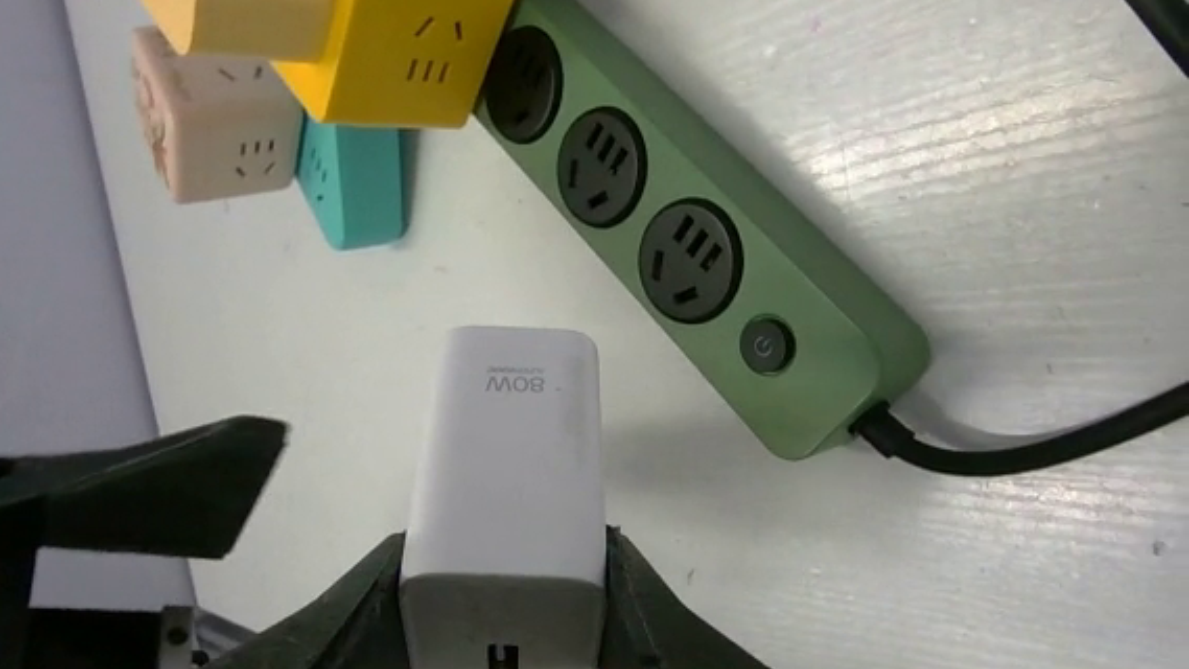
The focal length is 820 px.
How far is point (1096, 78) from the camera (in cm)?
18.8
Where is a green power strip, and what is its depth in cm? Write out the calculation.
Pixel: (688, 249)
Edges: (619, 274), (739, 154)
Span in the image = sqrt((739 - 619)^2 + (274 - 154)^2) = 170 px
Physical span: about 5.1 cm
Depth = focal length * physical span / span in the image = 820 * 5.1 / 170 = 24.6 cm
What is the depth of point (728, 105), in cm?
25.6
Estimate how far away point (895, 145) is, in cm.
22.3
